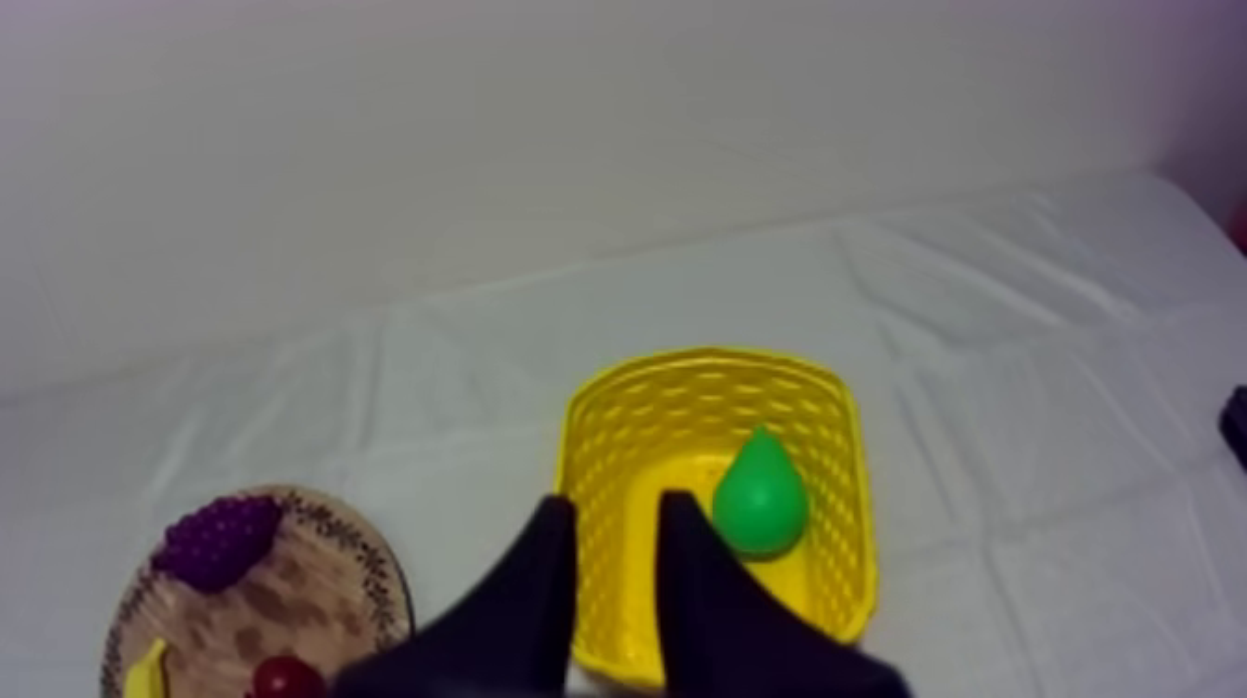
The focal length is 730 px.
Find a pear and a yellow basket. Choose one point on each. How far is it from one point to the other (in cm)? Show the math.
Pear: pixel (759, 498), depth ≈ 44.3 cm
Yellow basket: pixel (845, 502), depth ≈ 41.1 cm
Difference in the image plane ≈ 4.7 cm
Depth difference = 44.3 - 41.1 = 3.2 cm
Distance = sqrt(difference in the image plane^2 + depth difference^2) = sqrt(4.7^2 + 3.2^2) = 5.7 cm
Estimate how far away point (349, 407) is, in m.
0.602
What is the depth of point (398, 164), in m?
0.589
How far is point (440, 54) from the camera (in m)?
0.526
